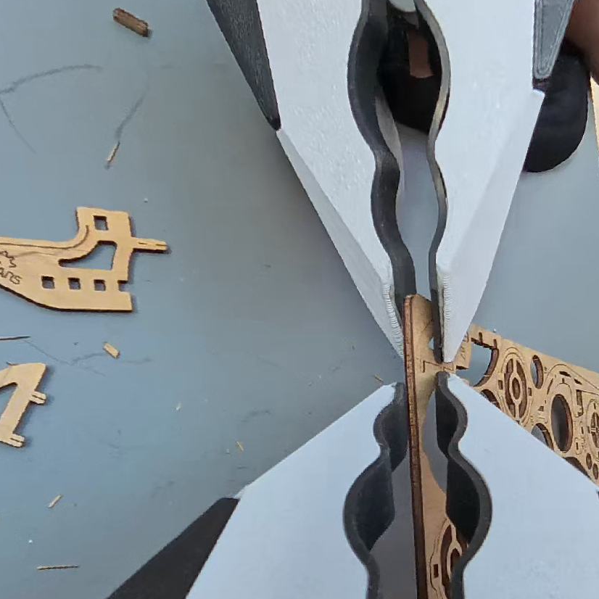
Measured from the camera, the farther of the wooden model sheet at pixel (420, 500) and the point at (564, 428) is the point at (564, 428).
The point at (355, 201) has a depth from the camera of 148 millimeters.
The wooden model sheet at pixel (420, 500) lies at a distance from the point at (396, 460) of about 15 millimeters.
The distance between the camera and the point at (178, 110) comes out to 214 millimeters.
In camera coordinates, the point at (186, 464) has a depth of 178 millimeters.
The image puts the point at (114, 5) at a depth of 216 millimeters.
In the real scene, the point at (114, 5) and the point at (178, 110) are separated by 32 millimeters, point to point.
